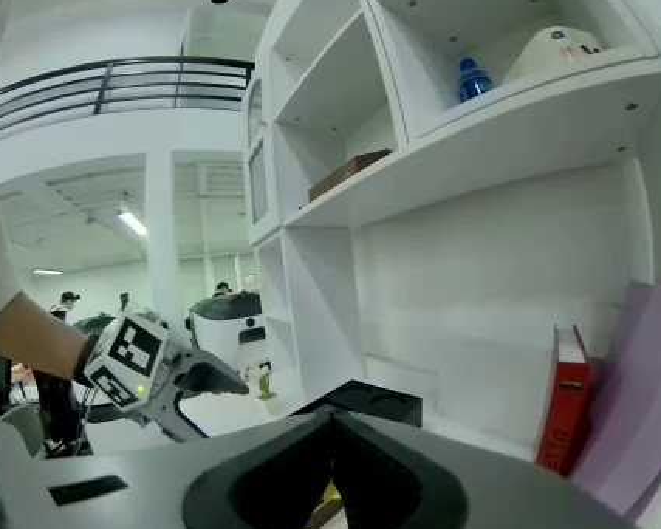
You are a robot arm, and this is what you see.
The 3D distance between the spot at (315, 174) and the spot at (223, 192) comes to two thousand eight hundred ninety-eight millimetres.
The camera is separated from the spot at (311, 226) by six hundred fifty-seven millimetres.
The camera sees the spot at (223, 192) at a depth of three thousand eighty-nine millimetres.
